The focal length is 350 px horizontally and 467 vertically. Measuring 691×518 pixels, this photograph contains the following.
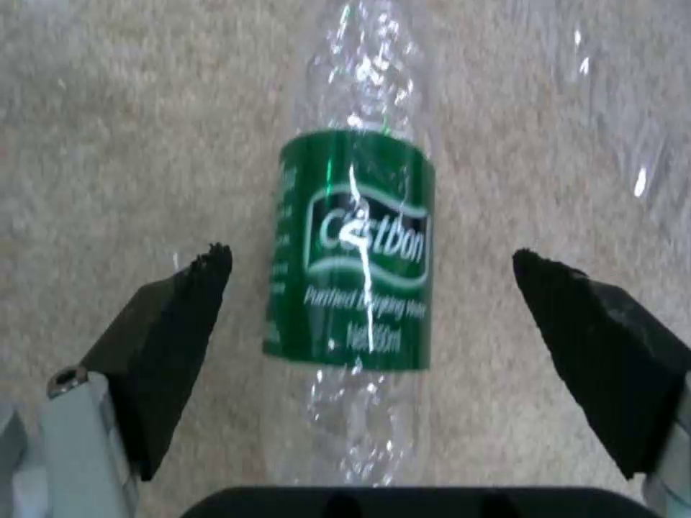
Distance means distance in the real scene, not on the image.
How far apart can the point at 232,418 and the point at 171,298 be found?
0.07 m

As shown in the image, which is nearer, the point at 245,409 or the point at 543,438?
the point at 245,409

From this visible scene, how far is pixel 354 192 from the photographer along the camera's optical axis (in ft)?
0.35

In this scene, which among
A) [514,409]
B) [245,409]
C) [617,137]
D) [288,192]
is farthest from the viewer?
[617,137]

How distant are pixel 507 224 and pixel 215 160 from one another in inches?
6.05

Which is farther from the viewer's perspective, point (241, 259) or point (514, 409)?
point (514, 409)

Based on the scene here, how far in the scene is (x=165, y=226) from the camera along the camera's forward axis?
0.14 m

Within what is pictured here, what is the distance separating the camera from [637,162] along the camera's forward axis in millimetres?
238

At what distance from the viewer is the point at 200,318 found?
100mm

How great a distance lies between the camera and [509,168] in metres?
0.20

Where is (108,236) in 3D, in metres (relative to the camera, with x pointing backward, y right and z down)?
(-0.128, -0.087, -0.007)

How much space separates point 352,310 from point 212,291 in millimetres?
43

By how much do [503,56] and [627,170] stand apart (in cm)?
11.3

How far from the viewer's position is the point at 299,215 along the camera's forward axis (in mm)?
109

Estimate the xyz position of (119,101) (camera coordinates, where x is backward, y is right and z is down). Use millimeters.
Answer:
(-132, -85, -45)

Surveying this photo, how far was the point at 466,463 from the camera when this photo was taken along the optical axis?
178 millimetres

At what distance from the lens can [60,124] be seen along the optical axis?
0.410 ft
